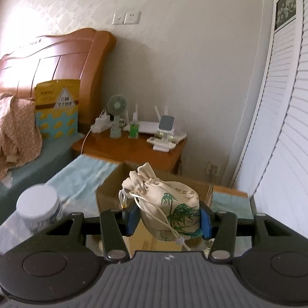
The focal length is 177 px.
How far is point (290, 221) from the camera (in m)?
0.268
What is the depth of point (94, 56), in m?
0.768
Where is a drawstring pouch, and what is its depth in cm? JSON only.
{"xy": [169, 208], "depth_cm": 12.2}
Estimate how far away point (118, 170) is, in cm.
40.3
